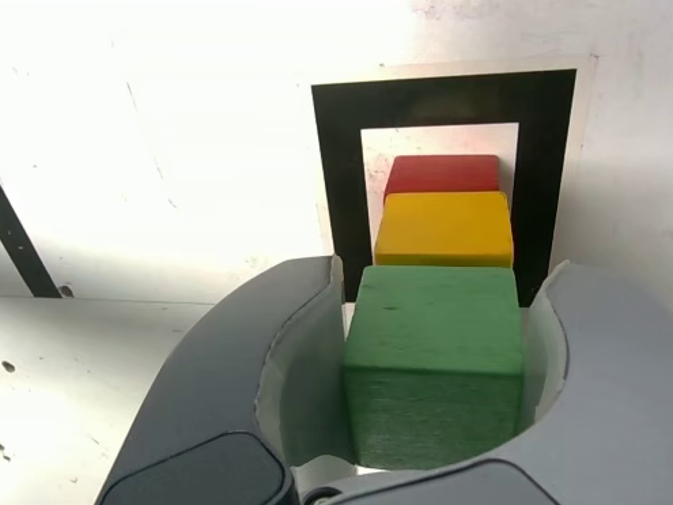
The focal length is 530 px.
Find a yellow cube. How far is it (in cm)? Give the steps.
Location: (457, 229)
Endpoints: (380, 229), (510, 229)
Span in pixels = 510 − 380 = 130 px
True span ≈ 4.0 cm
Depth = focal length × true span ÷ span in pixels = 530 × 4.0 ÷ 130 = 16.3 cm
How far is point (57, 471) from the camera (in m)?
0.446
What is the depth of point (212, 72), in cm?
21.2
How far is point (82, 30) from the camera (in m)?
0.211
